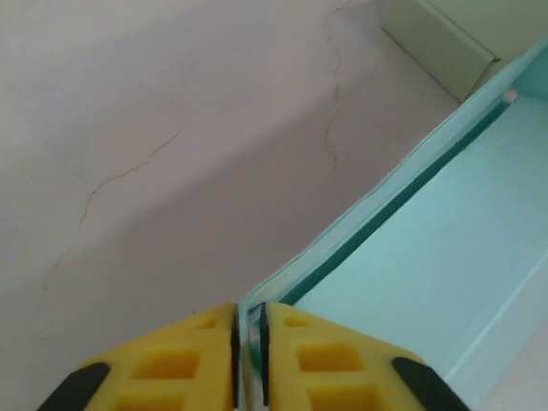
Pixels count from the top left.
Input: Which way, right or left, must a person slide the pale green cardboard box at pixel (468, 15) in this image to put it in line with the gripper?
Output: left
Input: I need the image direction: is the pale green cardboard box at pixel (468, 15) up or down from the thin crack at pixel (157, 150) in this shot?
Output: up
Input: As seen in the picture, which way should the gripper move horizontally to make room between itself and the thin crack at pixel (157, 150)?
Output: right
